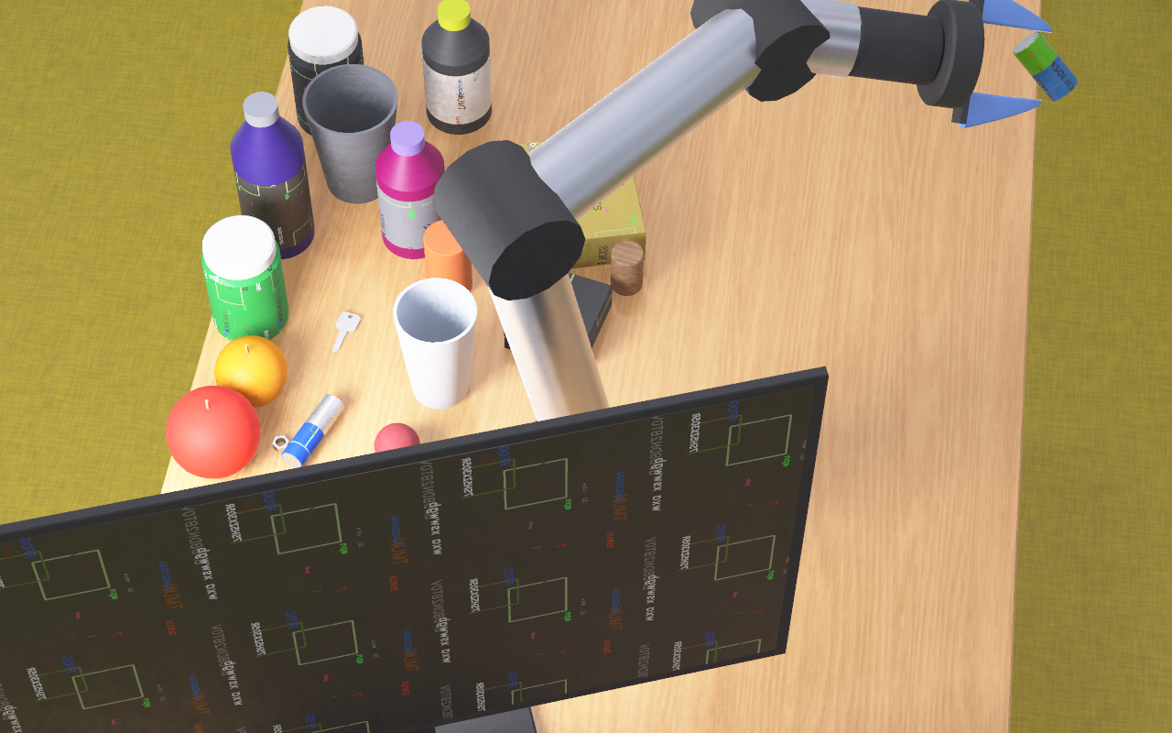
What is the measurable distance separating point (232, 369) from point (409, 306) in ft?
0.536

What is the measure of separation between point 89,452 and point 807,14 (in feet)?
4.923

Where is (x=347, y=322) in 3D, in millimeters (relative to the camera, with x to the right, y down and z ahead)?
(-215, -40, 2169)

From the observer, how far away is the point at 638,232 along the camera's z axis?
218.1 centimetres

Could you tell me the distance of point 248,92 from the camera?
3.359m

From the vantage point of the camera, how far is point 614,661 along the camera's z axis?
181.6 cm

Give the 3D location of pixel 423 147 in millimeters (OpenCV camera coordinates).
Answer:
(-144, -193, 2126)

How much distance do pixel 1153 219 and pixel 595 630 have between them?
170.0 centimetres

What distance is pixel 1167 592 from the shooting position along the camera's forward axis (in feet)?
9.531

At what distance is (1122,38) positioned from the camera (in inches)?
135.08

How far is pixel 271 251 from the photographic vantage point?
2.080 metres

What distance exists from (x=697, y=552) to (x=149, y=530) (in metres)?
0.403

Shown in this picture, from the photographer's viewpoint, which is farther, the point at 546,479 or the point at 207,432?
the point at 207,432

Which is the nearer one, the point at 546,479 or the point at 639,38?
the point at 546,479

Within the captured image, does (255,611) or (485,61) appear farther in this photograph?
(485,61)

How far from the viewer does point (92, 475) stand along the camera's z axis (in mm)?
2990

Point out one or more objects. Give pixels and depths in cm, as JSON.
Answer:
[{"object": "cup", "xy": [351, 126], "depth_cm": 225.6}, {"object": "bottle", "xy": [273, 174], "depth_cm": 211.6}]

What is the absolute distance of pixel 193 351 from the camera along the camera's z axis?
3.101 m
